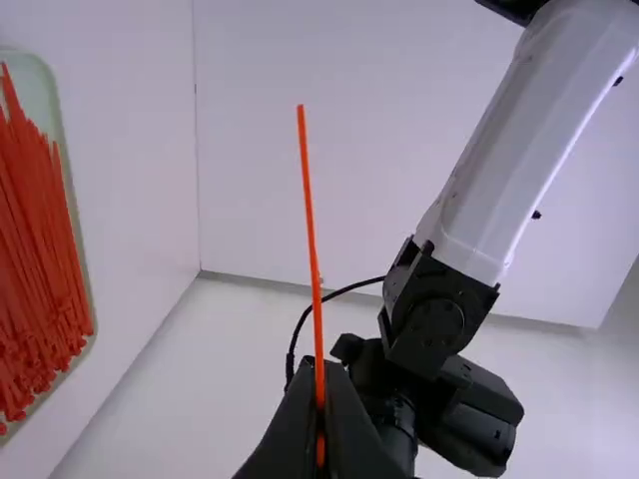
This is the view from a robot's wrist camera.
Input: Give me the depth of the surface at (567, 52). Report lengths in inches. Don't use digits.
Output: nine inches
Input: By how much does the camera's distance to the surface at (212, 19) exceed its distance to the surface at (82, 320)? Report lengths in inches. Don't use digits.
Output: eight inches
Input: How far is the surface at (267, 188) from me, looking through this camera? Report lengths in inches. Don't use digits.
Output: thirty-four inches
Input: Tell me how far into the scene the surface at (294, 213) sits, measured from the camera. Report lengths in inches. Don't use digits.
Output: thirty-five inches
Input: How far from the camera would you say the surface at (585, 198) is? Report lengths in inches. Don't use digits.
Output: thirty-one inches
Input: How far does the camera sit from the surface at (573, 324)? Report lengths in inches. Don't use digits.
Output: thirty-seven inches
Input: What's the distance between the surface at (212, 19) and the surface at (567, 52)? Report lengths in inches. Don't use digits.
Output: twenty-six inches
